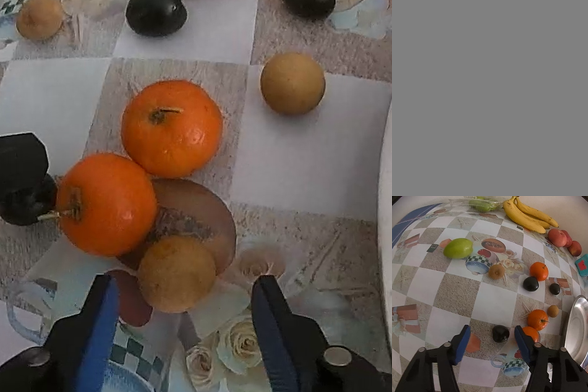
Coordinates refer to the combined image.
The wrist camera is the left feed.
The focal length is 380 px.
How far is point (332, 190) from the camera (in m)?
0.138
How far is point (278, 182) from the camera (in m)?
0.144
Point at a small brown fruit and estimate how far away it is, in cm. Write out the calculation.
Position in the image: (176, 272)
Opposite edges: (136, 274), (218, 274)
Span in the image = 218 - 136 = 82 px
True span ≈ 2.8 cm
Depth = focal length × true span / span in the image = 380 × 2.8 / 82 = 13.0 cm
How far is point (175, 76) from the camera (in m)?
0.165
